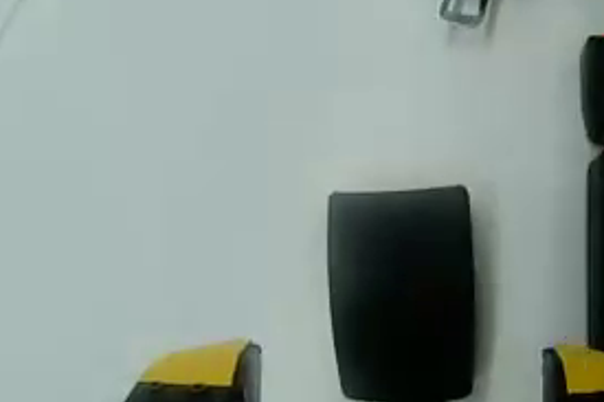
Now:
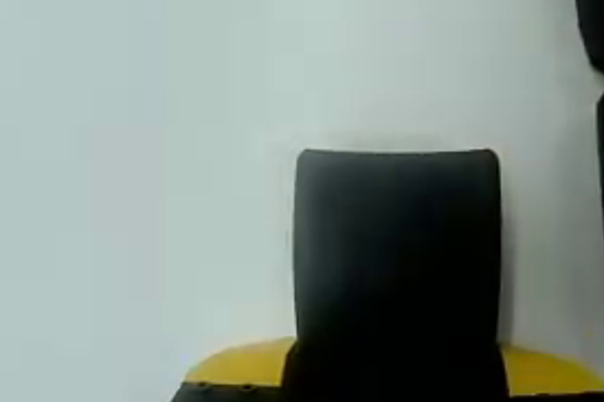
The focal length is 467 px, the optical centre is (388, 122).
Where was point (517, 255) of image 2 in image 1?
[516, 284]
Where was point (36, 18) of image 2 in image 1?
[146, 63]
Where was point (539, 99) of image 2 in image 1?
[545, 165]
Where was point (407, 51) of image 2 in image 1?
[446, 123]
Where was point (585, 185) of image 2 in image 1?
[576, 234]
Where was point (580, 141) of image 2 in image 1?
[575, 200]
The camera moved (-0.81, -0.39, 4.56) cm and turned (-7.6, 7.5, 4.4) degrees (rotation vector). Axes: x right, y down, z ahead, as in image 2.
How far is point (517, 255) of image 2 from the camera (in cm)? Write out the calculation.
In image 1: (516, 284)
Lens distortion: too large to triangulate
Depth ≈ 12.9 cm
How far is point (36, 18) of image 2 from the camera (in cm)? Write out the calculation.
In image 1: (146, 63)
Lens distortion: too large to triangulate
Depth ≈ 15.9 cm
